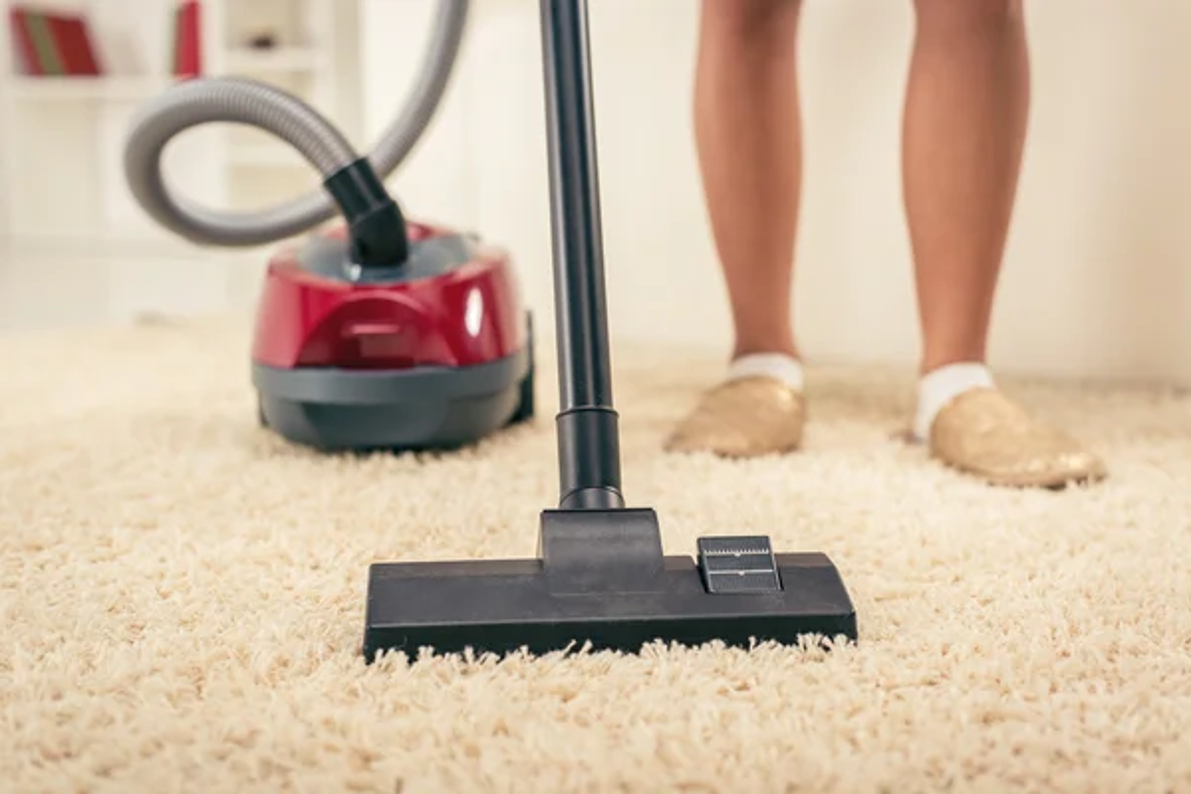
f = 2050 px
The red vacuum cleaner body is at a depth of 1.75 metres.
As far as I can tell, the vacuum cleaner nozzle at (606, 592) is 1.30 metres from the camera.
From where the picture was taken, the hose connector is about 1.74 metres away.
The Euclidean distance from the red vacuum cleaner body at (392, 344) to the hose connector at (370, 215) measures 0.11 metres.
Along the camera's viewing axis, the white sock at (945, 392) is 1.80 metres out.
The distance separating the vacuum cleaner nozzle at (606, 592) and the gold slipper at (1009, 443) is roughly 0.54 metres.
